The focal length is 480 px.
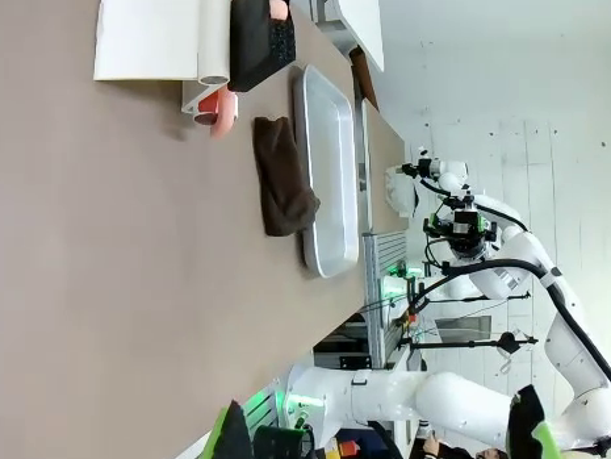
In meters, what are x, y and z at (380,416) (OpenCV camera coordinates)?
(0.153, 0.389, 0.934)

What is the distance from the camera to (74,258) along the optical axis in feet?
1.054

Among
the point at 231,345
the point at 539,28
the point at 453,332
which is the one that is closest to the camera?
the point at 231,345

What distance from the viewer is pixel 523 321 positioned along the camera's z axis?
3.568 metres

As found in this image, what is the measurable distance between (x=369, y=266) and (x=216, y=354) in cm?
164.4

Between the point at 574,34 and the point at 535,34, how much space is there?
33.6 cm

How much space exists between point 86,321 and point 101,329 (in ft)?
0.060

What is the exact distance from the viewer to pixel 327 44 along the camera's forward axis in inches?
38.24

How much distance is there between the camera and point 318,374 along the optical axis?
3.321ft

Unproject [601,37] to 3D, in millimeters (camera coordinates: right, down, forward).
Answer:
(2361, -1605, 3138)

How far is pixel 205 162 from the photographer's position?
507 mm

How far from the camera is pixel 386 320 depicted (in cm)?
214.8

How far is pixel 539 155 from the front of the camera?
3.579 meters

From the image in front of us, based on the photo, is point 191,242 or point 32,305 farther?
point 191,242

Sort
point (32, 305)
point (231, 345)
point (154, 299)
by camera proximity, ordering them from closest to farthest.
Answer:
point (32, 305), point (154, 299), point (231, 345)

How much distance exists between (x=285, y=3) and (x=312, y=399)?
0.823m

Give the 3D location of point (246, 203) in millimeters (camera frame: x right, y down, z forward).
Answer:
(-74, -33, 595)

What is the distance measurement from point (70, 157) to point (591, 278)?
4.007 metres

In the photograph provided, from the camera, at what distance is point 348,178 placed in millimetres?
1013

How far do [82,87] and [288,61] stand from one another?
0.160m

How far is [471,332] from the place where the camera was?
2.745 meters

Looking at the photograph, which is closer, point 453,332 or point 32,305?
point 32,305

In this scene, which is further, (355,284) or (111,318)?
(355,284)
